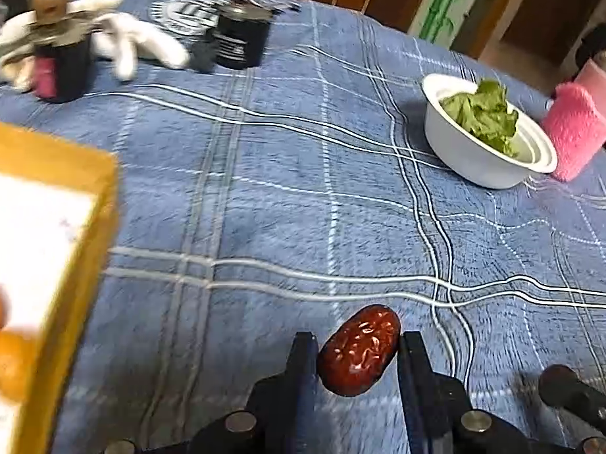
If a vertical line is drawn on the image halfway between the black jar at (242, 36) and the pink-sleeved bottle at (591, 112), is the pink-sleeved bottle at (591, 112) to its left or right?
right
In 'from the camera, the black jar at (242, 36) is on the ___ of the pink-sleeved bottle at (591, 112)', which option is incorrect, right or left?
right
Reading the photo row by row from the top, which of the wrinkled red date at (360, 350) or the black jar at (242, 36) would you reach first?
the black jar
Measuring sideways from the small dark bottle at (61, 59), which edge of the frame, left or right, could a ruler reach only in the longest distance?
right
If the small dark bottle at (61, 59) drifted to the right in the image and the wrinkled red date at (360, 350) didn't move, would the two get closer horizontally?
yes
